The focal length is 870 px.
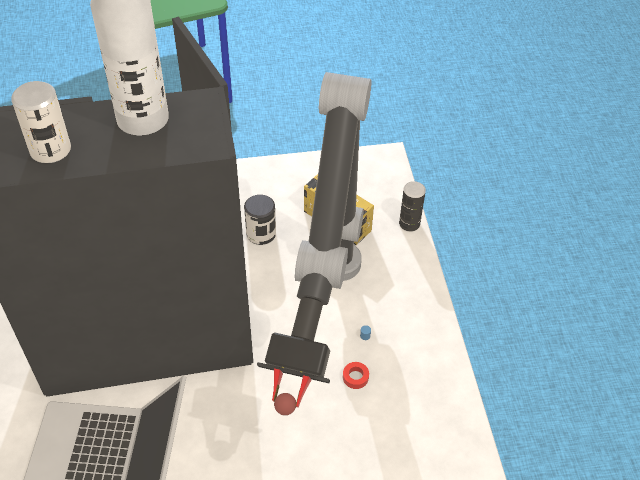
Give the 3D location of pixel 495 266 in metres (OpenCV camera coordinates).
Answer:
(0.605, 0.091, 2.992)

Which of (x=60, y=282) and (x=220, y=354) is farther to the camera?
(x=220, y=354)

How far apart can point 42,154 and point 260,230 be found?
0.77 m

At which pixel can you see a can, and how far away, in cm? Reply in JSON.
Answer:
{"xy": [412, 206], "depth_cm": 208.6}

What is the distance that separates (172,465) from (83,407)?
0.23 m

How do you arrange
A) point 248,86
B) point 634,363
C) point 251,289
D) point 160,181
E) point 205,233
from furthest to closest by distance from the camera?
point 248,86 > point 634,363 > point 251,289 > point 205,233 > point 160,181

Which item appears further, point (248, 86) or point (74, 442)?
point (248, 86)

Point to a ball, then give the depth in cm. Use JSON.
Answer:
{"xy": [285, 404], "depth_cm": 152.7}

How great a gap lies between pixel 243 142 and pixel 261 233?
1.32m

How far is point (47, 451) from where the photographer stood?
1.77m

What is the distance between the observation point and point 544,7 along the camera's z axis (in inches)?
154.76

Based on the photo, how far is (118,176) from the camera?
139.6 cm

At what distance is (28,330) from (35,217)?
32.7cm

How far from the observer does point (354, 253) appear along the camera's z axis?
6.803 feet

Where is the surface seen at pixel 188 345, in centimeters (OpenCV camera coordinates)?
(-27.4, 22.0, 181.0)

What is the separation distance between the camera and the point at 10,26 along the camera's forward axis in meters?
3.79

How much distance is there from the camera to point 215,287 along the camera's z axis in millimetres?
1673

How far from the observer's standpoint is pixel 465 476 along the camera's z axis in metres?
1.76

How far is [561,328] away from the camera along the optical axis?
2.83 meters
